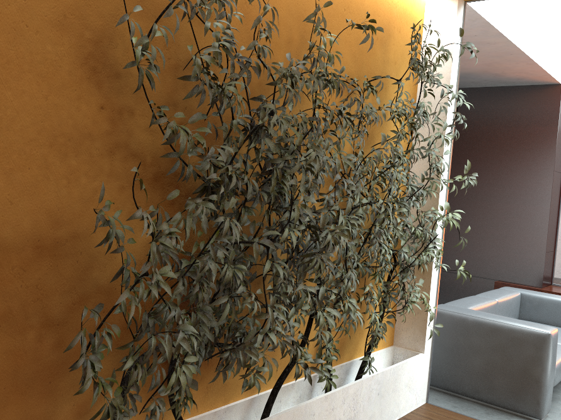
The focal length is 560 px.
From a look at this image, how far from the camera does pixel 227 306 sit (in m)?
2.10

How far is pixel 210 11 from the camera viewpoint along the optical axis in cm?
229

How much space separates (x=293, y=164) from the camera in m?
2.59

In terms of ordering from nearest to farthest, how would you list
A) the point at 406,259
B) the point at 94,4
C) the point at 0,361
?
the point at 0,361 → the point at 94,4 → the point at 406,259

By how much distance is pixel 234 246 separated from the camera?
7.88ft

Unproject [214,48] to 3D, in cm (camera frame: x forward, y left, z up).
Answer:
(205, 24, 60)

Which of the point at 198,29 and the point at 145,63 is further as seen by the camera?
the point at 198,29

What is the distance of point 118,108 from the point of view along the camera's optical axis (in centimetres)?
217

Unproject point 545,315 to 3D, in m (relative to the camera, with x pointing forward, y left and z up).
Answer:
(5.63, -2.65, -1.06)

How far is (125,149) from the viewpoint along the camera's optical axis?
2217 mm

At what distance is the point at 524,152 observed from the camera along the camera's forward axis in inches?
265

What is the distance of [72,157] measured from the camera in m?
2.04

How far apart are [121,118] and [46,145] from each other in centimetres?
33

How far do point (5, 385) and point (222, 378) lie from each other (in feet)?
3.63

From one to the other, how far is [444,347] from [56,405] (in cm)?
321

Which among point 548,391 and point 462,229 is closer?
point 548,391

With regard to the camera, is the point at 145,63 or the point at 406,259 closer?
the point at 145,63

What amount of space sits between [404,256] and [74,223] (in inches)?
86.5

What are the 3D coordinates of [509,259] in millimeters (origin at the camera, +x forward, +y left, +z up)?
(6814, -2779, -595)

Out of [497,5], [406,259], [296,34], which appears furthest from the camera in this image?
[497,5]

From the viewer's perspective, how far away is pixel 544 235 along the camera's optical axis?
658 cm

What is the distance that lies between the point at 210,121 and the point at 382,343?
2350 millimetres

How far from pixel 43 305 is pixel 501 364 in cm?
341
